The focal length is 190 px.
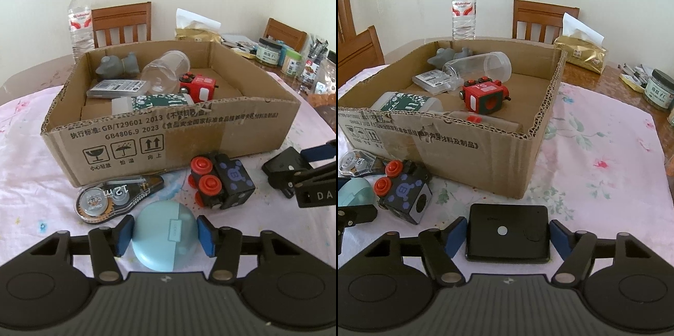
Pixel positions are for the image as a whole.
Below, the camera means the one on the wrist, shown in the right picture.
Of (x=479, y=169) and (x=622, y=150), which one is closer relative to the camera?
(x=479, y=169)

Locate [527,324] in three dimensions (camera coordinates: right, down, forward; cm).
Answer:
(0.5, 3.8, 3.5)

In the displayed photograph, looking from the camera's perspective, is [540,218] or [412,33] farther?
[412,33]

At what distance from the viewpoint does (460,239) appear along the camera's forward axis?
0.389 feet

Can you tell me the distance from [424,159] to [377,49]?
2.189 ft

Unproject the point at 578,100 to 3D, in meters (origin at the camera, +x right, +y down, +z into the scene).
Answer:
(0.118, -0.112, 0.289)

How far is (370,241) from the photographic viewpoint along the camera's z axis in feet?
0.46

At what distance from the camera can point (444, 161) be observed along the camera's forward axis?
0.16m

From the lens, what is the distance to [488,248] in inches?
5.01

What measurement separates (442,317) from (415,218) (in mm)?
128

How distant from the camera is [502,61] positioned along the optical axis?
0.25m

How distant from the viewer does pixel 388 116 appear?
134 mm

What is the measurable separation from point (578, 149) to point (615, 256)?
0.17m

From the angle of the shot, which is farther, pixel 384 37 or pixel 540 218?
pixel 384 37

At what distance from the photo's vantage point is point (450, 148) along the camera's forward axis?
0.14 meters

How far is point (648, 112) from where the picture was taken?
30.2 centimetres

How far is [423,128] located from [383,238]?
86mm
